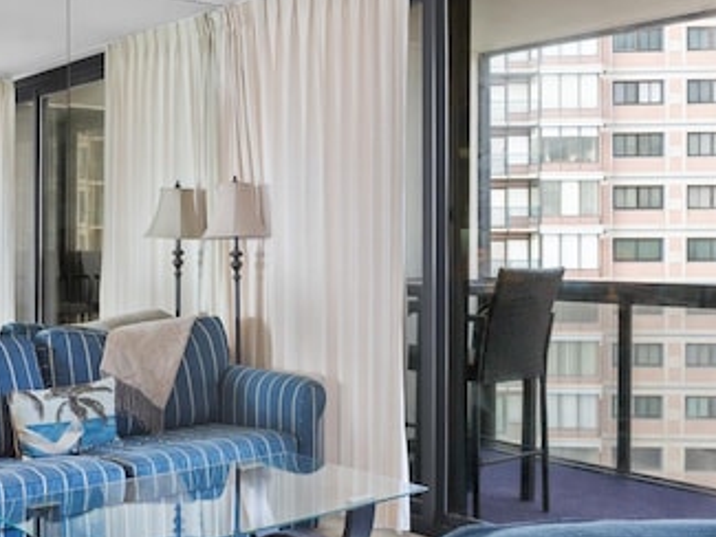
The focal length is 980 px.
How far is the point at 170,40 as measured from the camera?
485cm

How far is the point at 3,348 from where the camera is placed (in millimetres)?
3815

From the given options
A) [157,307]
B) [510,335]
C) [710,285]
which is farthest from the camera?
[157,307]

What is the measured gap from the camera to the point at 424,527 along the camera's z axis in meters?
4.19

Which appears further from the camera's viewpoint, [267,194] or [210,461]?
[267,194]

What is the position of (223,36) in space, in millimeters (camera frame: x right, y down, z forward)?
(-694, -1201, 4963)

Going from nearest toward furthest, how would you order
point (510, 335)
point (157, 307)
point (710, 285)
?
point (710, 285) < point (510, 335) < point (157, 307)

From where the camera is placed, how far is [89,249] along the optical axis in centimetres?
456

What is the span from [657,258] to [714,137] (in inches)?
18.2

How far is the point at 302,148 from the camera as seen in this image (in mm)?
4529

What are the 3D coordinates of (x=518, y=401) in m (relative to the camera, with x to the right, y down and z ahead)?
(0.64, 0.53, 4.01)

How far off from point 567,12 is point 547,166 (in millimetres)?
588

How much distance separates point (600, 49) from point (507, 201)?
0.67 m

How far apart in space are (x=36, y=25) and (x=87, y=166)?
0.69 m

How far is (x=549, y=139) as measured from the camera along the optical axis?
12.5 feet

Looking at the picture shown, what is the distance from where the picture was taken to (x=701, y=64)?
340 centimetres

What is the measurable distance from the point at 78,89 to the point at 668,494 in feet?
10.0

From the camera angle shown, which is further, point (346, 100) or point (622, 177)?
point (346, 100)

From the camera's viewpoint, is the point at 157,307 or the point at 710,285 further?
the point at 157,307

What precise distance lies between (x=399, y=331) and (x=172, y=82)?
1806mm

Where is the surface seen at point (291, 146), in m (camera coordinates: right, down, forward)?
(-0.31, -0.58, 4.58)

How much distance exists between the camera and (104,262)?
4.60m

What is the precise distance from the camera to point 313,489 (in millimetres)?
3007
